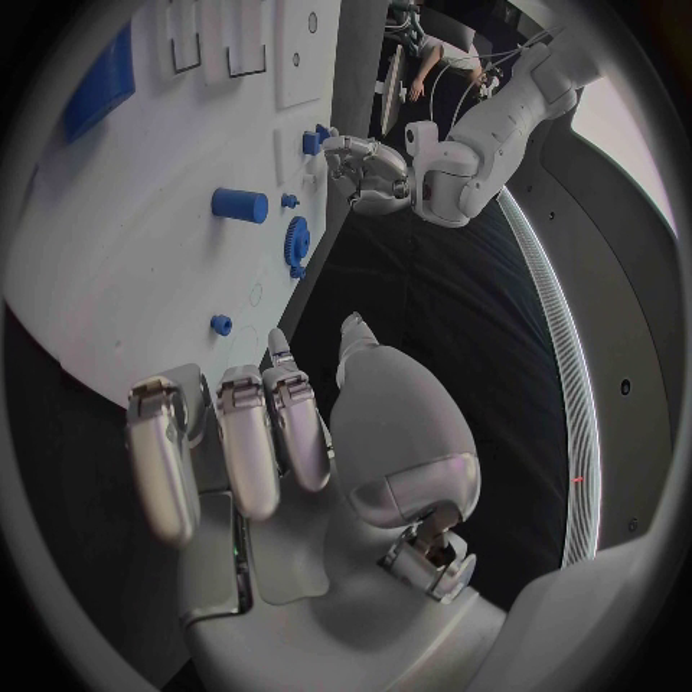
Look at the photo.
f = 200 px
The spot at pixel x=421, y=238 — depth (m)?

1.216 m

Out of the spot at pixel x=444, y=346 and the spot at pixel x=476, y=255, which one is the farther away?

the spot at pixel x=476, y=255

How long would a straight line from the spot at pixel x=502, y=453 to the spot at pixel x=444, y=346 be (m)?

0.511 m

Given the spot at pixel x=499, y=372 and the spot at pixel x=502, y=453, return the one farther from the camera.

the spot at pixel x=499, y=372

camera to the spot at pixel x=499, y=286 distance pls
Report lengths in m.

1.142 m

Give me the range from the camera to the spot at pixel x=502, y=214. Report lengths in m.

1.789 m

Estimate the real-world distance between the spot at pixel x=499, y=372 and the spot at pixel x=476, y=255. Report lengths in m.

0.829 m

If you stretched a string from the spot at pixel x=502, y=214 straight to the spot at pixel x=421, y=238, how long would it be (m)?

1.823 m

